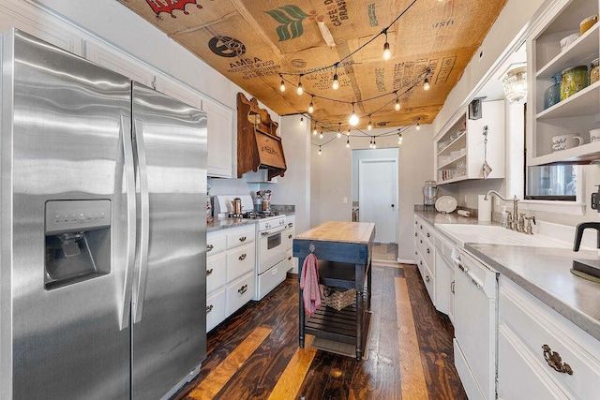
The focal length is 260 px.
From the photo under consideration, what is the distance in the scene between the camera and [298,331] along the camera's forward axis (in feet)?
7.60

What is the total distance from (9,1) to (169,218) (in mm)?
1275

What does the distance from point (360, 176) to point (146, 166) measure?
5.73 m

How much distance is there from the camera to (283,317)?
2598 mm

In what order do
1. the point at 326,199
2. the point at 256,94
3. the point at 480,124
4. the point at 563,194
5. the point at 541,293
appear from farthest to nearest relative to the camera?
the point at 326,199, the point at 256,94, the point at 480,124, the point at 563,194, the point at 541,293

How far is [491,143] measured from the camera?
8.54 feet

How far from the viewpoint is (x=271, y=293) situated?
3236mm

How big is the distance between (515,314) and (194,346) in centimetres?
172

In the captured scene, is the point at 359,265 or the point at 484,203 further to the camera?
the point at 484,203

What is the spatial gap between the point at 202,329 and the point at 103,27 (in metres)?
2.05

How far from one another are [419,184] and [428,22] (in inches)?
119

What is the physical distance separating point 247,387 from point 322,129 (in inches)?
172

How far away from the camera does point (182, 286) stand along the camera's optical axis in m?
1.56

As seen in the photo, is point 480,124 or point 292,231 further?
point 292,231

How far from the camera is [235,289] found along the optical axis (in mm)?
2518

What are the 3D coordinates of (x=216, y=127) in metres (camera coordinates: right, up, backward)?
(-0.90, 0.77, -2.79)

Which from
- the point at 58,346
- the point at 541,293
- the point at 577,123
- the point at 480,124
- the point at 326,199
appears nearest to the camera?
the point at 541,293

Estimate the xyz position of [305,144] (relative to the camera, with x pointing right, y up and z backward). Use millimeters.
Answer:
(81, 872, -4113)

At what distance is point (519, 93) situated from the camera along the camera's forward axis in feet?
6.27

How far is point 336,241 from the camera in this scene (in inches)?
77.0

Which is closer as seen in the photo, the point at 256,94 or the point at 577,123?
the point at 577,123

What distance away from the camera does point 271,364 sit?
1.86 meters

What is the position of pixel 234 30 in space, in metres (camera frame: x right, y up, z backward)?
(-0.52, 1.34, -2.07)
